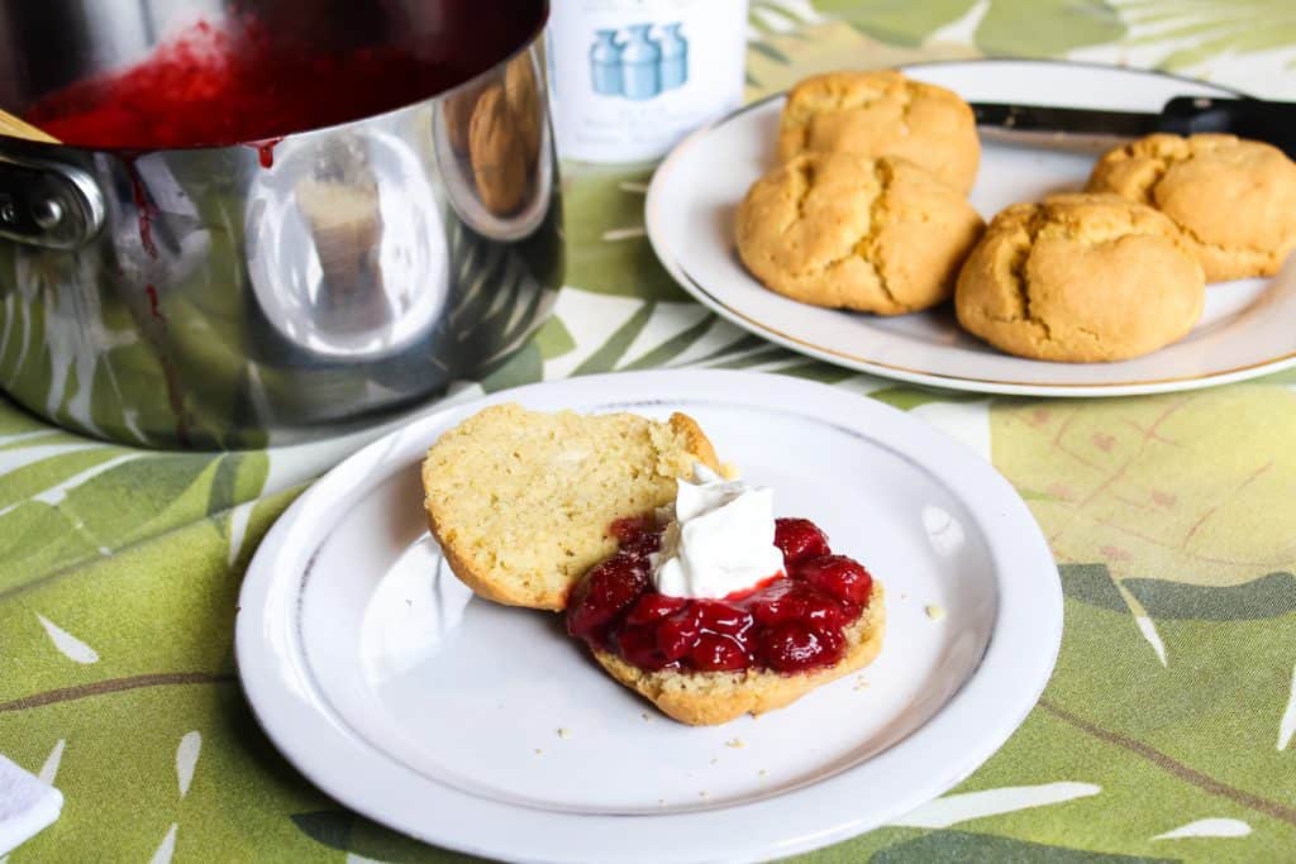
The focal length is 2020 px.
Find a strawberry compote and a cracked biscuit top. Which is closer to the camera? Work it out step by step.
Strawberry compote: at (730, 621), depth ≈ 47.1 cm
Cracked biscuit top: at (1081, 281), depth ≈ 57.1 cm
Depths: 47.1 < 57.1
Closer to the camera: strawberry compote
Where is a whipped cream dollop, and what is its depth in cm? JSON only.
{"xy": [716, 538], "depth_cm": 47.3}
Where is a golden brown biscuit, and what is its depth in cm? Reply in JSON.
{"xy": [547, 492], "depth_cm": 52.7}
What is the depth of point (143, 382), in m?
0.551
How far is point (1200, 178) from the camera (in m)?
0.614
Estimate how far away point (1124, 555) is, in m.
0.524
